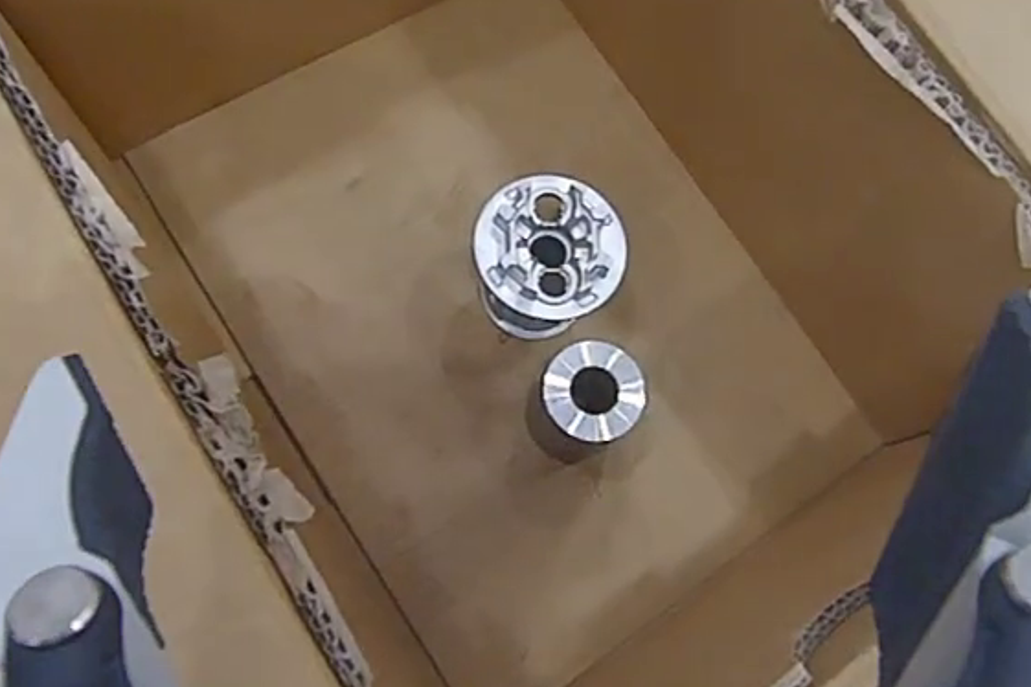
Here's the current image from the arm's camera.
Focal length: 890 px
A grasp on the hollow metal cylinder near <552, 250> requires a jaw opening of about 5.6cm.
